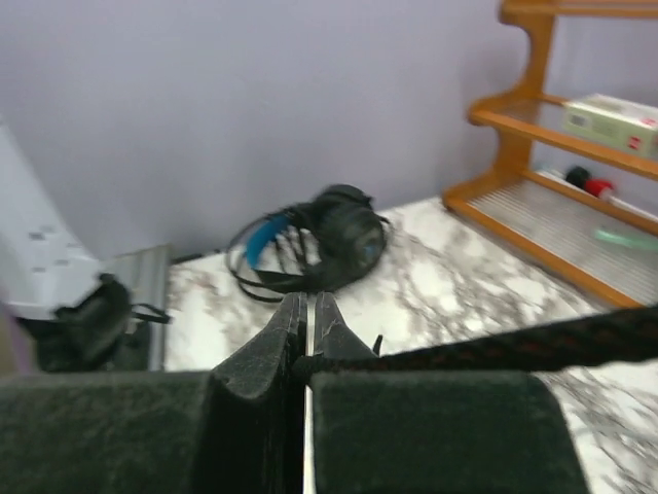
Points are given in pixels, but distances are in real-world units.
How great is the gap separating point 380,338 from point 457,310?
104mm

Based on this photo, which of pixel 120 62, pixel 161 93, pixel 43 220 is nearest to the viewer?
pixel 43 220

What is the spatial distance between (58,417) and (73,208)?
2.308ft

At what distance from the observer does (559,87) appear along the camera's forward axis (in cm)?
71.5

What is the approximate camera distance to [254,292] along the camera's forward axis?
56.7cm

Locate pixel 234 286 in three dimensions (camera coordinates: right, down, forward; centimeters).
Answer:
(-14.1, 5.3, 58.5)

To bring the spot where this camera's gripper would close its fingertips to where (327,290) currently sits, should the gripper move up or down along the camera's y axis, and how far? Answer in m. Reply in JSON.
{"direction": "down", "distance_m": 0.034}

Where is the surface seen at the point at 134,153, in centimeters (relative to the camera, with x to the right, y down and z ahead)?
(-29.7, -14.4, 59.9)

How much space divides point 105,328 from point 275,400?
38.9 centimetres

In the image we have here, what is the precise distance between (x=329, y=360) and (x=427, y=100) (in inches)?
26.72

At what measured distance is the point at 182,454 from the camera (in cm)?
3.1

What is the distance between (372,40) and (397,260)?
1.094 feet

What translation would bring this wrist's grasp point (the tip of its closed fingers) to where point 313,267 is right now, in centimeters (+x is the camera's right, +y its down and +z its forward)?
(-1.8, 0.2, 36.3)

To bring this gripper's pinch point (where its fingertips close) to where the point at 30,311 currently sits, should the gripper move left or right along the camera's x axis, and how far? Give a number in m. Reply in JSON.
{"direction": "left", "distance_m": 0.252}

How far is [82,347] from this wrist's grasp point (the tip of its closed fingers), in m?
0.31

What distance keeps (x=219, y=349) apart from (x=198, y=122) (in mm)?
336

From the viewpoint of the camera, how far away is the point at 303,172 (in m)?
0.69

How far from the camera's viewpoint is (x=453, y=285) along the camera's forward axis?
21.04 inches

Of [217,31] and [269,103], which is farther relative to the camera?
[269,103]

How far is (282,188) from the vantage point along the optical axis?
0.69m

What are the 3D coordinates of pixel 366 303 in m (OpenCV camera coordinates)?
(0.045, 0.069, 0.525)

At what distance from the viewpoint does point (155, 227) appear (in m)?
0.67

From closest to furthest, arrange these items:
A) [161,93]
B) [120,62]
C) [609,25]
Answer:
[120,62], [161,93], [609,25]

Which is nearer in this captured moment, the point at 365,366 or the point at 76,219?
the point at 365,366

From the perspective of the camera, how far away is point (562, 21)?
26.61 inches

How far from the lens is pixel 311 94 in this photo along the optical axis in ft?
2.04

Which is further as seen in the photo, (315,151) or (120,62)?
(315,151)
